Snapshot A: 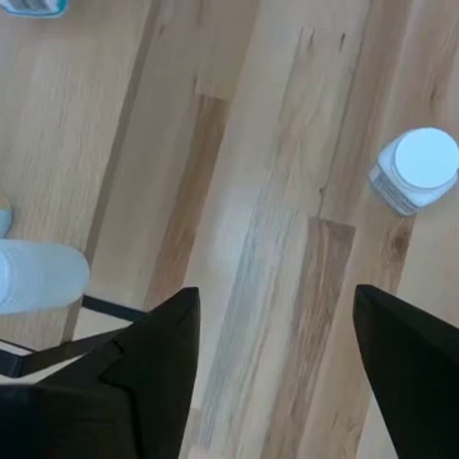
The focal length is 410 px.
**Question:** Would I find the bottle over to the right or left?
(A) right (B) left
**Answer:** (B) left

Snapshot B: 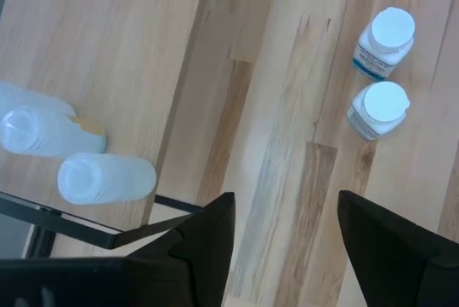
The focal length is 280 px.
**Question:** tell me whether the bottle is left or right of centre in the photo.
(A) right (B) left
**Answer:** (A) right

